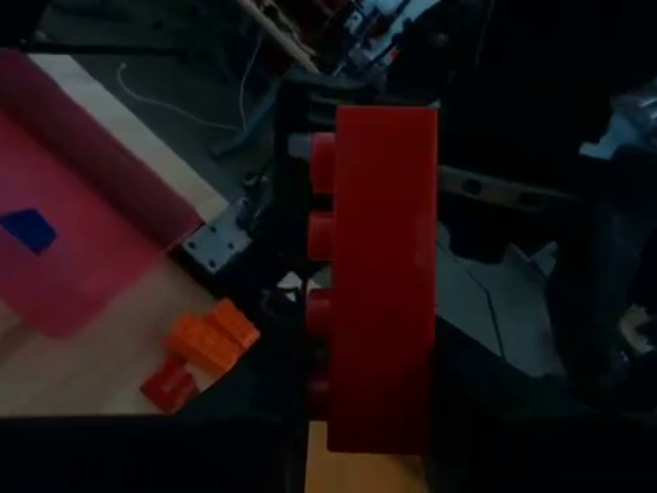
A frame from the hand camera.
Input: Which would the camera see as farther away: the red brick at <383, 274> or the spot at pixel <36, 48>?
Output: the spot at pixel <36, 48>
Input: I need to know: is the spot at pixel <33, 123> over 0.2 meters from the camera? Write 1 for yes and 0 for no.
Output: 1
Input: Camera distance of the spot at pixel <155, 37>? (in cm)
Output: about 303.5 centimeters
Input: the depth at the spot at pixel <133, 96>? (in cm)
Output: about 232.1 centimeters
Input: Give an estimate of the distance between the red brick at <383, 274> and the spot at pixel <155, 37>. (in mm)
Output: about 3505 millimeters
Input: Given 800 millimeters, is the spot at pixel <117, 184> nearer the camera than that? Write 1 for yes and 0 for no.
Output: 1
